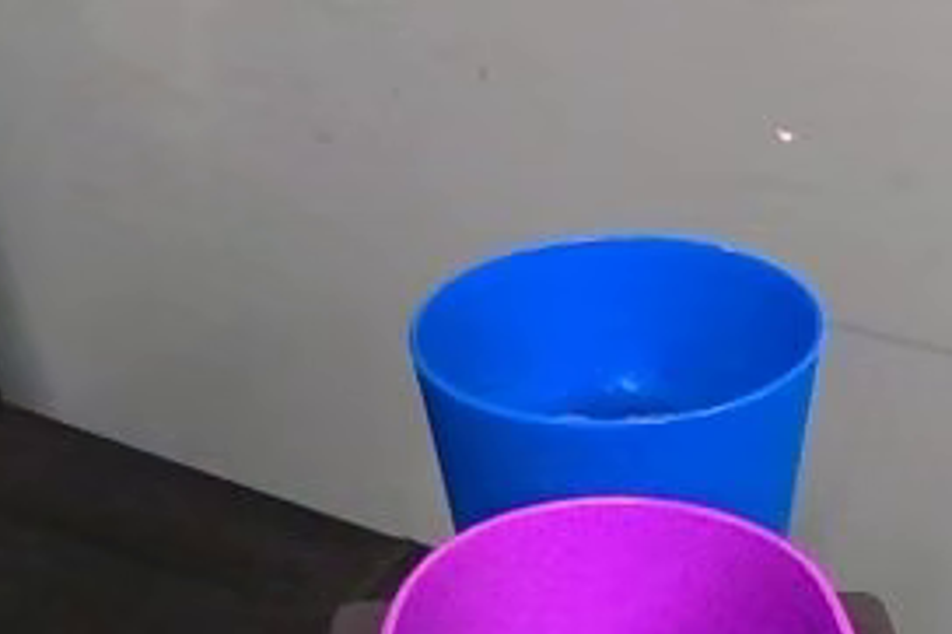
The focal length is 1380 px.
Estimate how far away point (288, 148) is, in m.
0.776
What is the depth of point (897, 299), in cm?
61.9
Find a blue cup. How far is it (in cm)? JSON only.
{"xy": [617, 369], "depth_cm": 23.6}
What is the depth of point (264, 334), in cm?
85.1
